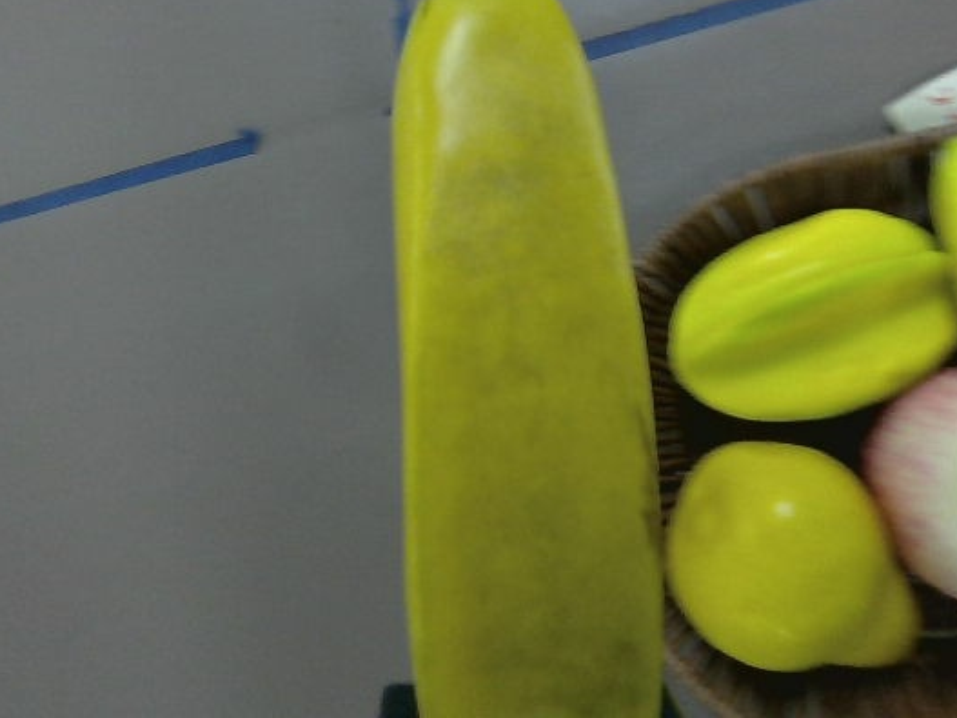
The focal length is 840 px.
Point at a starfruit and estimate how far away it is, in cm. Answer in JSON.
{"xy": [819, 317], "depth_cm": 29.5}
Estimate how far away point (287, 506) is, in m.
0.406
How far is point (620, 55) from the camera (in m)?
0.397
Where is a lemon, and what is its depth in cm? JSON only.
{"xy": [787, 577], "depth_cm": 27.8}
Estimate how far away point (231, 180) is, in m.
0.438
